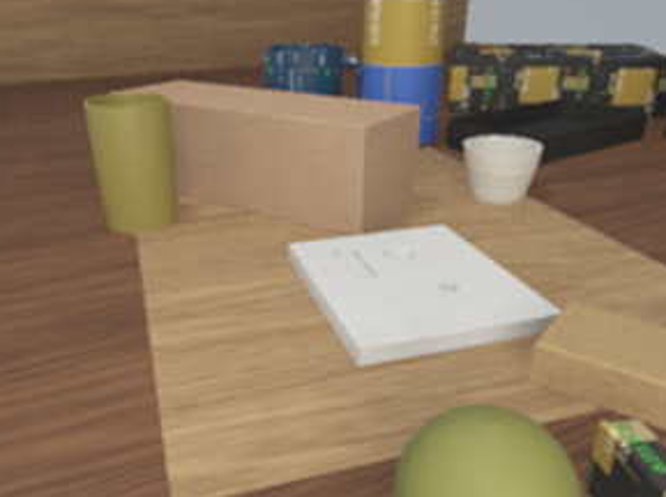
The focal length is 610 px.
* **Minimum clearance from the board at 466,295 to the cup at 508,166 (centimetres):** 6.9 cm
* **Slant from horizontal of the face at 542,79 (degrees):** 90 degrees
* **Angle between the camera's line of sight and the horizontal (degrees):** 23 degrees
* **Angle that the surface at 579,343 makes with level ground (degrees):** 2 degrees
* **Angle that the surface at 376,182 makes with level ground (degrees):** 90 degrees
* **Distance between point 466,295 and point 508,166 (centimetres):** 14.8 cm
